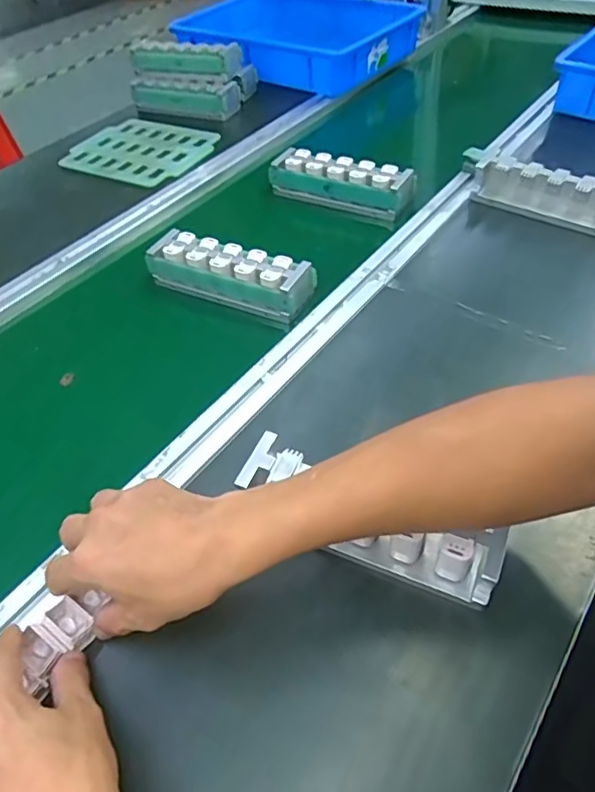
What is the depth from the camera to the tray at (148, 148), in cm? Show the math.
Edge pixels: (58, 165), (219, 135)
Real size across the view ≈ 26.6 cm
Size in pixels = √((219 - 58)² + (165 - 135)²) = 164 px
Focal length ≈ 560 px
Depth = focal length × real size / size in pixels = 560 × 26.6 / 164 = 90.8 cm
